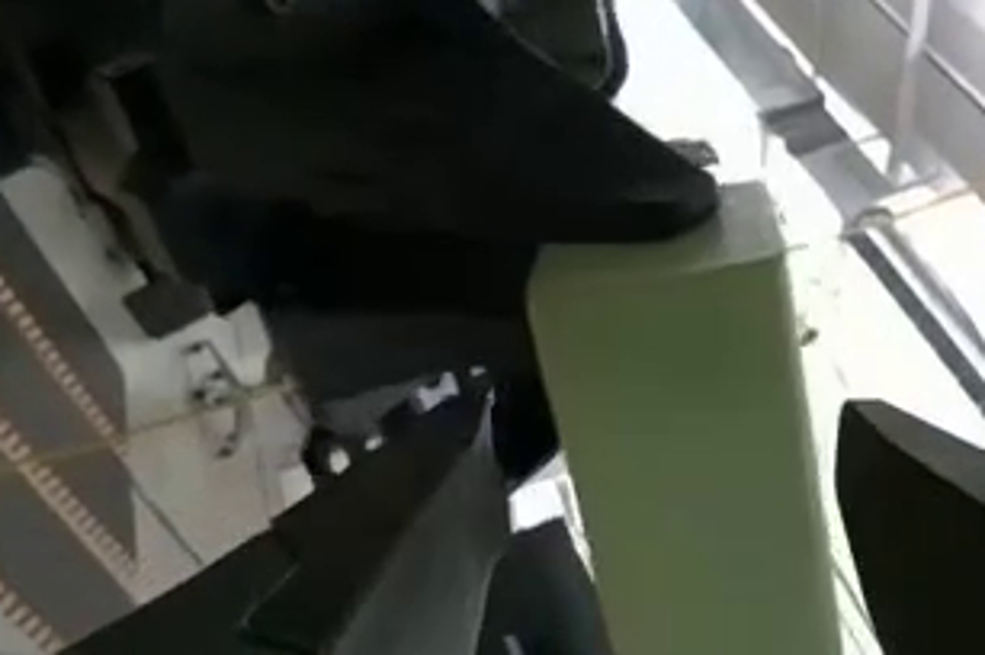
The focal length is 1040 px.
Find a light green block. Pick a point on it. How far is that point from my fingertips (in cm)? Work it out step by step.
Where the fingertips would meet: at (684, 440), depth ≈ 10.9 cm
Light green block: at (665, 319), depth ≈ 11.7 cm
Ahead = object depth - fingertip depth = 11.7 - 10.9 = 0.8 cm
Right of the fingertips ≈ -0.1 cm
Down from the fingertips ≈ -1.2 cm
Total distance = √(ahead² + right² + down²) = √(0.8² + (-0.1)² + (-1.2)²) = 1.4 cm
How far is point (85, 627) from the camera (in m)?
3.128
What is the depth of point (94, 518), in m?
3.461
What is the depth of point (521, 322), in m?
0.146
